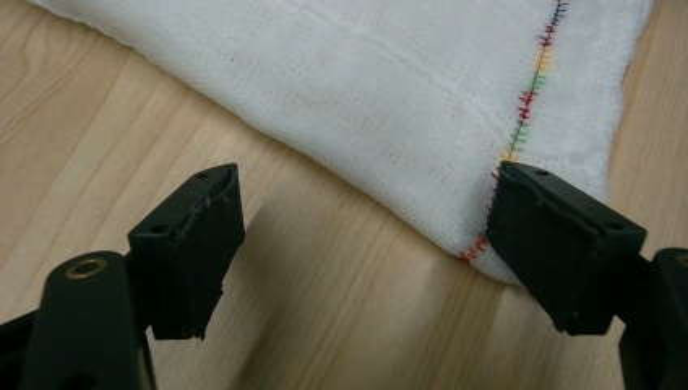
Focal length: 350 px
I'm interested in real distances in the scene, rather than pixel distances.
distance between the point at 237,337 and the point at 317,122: 67 millimeters.
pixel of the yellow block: Yellow block not found.
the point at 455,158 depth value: 109 millimeters.
